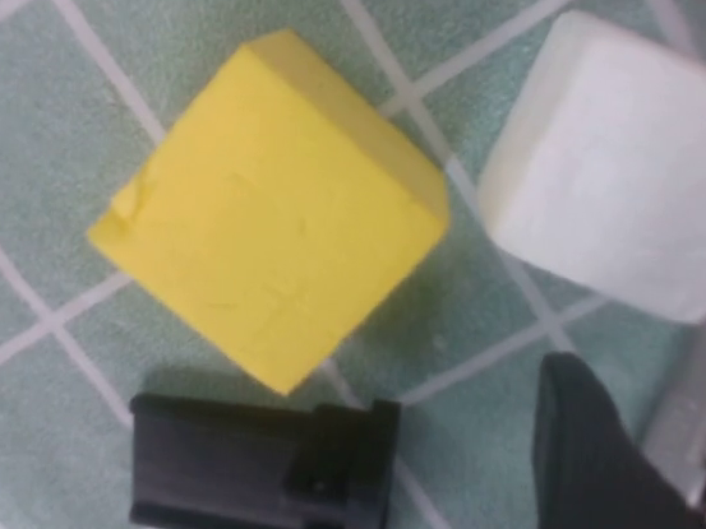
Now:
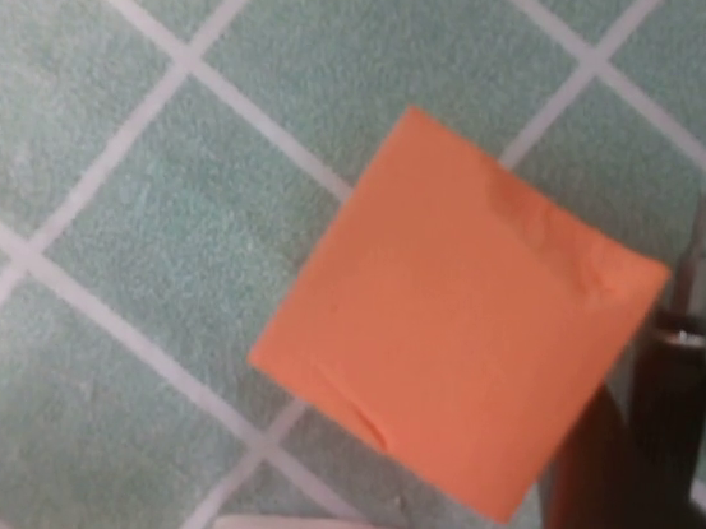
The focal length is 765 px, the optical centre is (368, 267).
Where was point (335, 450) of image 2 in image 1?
out of view
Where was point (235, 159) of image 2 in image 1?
out of view
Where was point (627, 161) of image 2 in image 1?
out of view
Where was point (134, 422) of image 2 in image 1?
out of view
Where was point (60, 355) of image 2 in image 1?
out of view
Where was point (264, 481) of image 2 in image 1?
out of view
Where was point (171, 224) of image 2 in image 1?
out of view
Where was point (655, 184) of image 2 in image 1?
out of view
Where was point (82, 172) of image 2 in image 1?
out of view
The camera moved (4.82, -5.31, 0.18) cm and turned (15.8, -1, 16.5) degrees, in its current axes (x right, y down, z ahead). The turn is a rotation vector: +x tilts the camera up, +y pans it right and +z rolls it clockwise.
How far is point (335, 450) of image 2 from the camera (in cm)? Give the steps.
Same point in image 1: out of view, so can't triangulate
Depth ≈ 12.3 cm
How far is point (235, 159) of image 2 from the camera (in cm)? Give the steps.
Same point in image 1: out of view, so can't triangulate
Depth ≈ 12.0 cm
